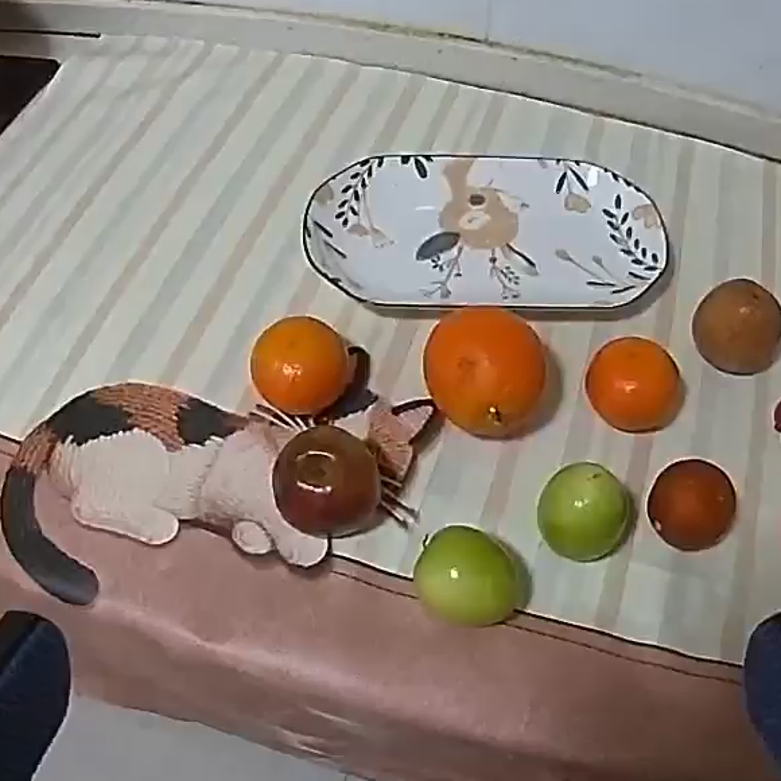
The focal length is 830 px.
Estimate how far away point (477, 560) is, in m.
0.45
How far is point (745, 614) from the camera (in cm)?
47.0
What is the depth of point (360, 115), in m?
0.73
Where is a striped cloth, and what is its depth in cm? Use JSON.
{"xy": [124, 236], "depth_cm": 64.3}
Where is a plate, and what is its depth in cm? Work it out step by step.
Position in the image: (400, 230)
Edges: (303, 229), (666, 236)
Size in pixels = sqrt((666 - 303)^2 + (236 - 229)^2) = 363 px
True size ≈ 28.0 cm
Depth = focal length * true size / size in pixels = 830 * 28.0 / 363 = 64.0 cm
